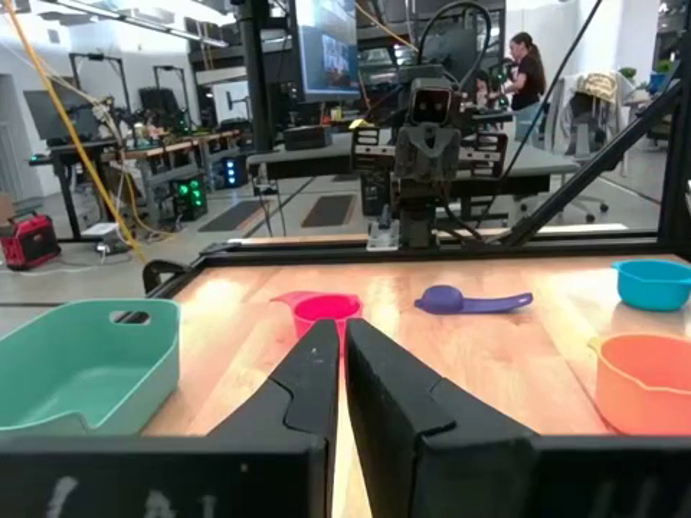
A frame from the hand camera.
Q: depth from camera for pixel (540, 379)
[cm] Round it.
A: Maybe 43 cm.
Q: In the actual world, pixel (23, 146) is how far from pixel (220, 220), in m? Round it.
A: The distance is about 3.00 m.
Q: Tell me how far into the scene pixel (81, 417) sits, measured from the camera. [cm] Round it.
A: 29 cm.
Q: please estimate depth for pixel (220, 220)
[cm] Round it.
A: Roughly 488 cm.
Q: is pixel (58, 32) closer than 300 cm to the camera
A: No.
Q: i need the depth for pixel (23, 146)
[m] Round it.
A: I'd say 5.53 m.
